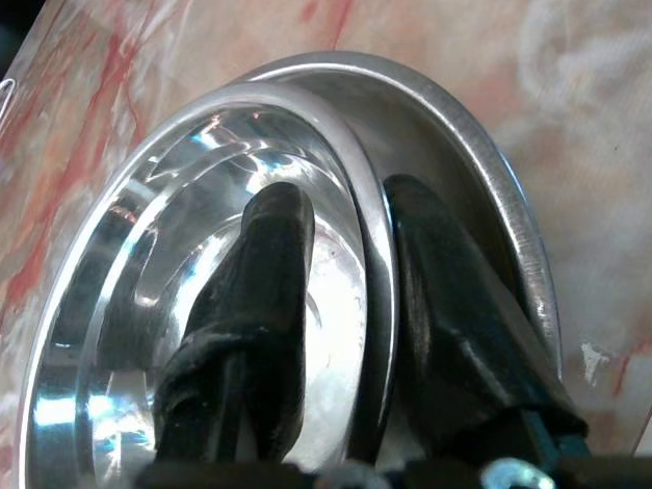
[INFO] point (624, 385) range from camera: 92 mm
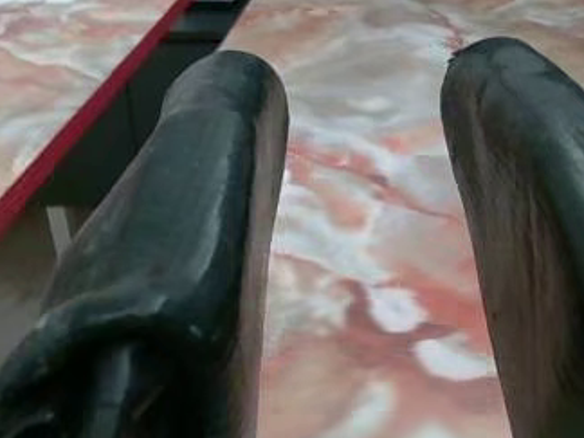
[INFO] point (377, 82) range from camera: 518 mm
